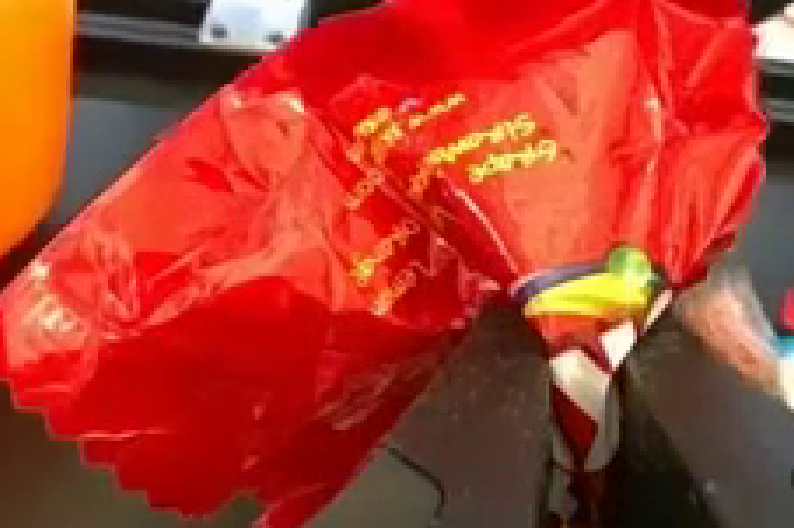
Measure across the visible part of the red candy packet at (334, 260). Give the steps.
Real span: about 7.4 cm
Edge pixels: (65, 436), (736, 0)
Apparent span = sqrt((736 - 65)^2 + (436 - 0)^2) = 800 px
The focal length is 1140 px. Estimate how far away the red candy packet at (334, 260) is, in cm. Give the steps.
Distance from the camera = focal length * real span / apparent span = 1140 * 7.4 / 800 = 10.5 cm
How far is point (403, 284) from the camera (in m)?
0.102
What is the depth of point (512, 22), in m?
0.108
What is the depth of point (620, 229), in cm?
9.9
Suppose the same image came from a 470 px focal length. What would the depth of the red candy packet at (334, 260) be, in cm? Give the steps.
Distance from the camera = focal length * real span / apparent span = 470 * 7.4 / 800 = 4.3 cm
